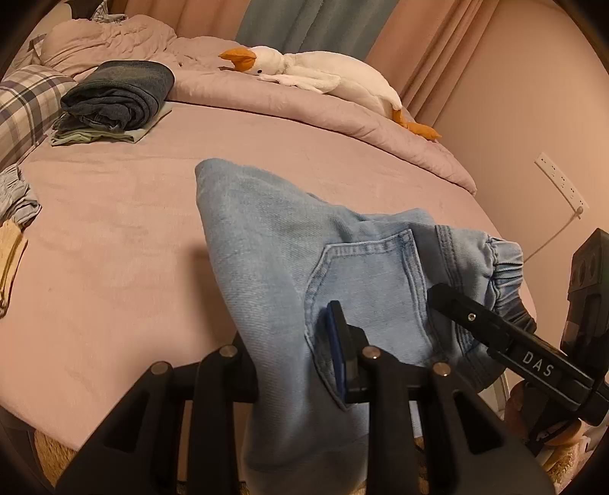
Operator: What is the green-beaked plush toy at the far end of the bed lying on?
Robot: The plush toy's beak is orange, not green, and it is lying on the pink bedding.
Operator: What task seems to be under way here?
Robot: Folding clothes on a bed
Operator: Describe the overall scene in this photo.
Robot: A black gripper holds a piece of light blue denim clothing above a bed with pink bedding. Folded dark clothes and a plaid pillow are on the left, and a white plush bird with an orange beak and feet lies at the far end. Curtains hang behind the bed, and a power strip is mounted on the wall to the right.
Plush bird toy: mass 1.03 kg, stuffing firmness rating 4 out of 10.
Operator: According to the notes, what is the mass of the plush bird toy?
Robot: The plush bird toy has a mass of 1.03 kg.
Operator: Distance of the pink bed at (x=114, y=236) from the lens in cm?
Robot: 19.2 centimeters or so.
